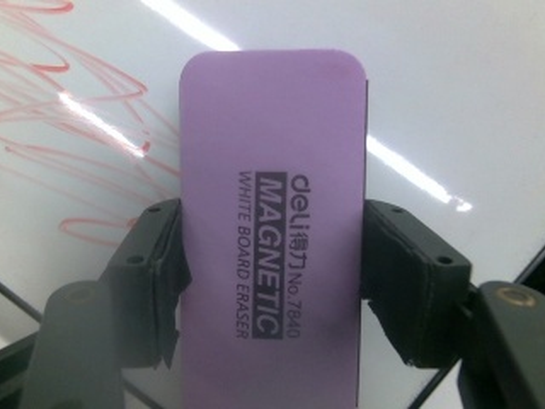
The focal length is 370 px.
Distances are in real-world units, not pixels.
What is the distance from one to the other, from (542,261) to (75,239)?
167 mm

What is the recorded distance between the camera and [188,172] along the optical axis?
0.086 m

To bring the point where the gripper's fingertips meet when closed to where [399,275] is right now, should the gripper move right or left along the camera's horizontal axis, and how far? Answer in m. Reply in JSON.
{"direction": "right", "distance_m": 0.027}

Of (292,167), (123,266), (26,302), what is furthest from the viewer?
(26,302)

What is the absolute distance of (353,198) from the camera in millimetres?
87

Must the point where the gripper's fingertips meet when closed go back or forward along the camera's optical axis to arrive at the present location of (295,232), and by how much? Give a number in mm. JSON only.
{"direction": "back", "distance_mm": 26}

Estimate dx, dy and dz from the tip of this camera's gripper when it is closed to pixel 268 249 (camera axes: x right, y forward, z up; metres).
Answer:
(0.001, -0.026, -0.004)

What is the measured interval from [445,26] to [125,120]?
0.111m

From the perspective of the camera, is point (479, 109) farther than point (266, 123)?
Yes

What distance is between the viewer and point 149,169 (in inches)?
4.88

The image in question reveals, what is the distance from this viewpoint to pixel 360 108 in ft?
0.282

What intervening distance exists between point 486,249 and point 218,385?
3.87 inches

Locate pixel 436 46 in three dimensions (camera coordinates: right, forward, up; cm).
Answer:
(5.3, 12.6, 5.2)

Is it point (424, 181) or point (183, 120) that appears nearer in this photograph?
point (183, 120)

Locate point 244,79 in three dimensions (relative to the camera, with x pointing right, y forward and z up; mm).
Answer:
(-7, 86, 29)

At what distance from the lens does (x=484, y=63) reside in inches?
5.01

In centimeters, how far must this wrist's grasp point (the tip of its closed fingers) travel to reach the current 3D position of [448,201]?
6.3

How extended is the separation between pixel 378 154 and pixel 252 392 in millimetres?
83

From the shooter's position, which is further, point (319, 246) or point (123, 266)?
point (319, 246)

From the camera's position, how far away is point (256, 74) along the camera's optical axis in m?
0.086

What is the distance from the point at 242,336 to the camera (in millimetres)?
89

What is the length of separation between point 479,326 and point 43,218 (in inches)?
5.11

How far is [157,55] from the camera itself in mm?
122

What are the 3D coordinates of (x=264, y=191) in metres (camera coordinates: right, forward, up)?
(-0.002, 0.086, 0.003)

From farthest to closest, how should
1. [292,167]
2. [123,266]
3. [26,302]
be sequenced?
1. [26,302]
2. [292,167]
3. [123,266]

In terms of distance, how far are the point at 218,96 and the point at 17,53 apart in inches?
3.43

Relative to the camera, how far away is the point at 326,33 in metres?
0.124
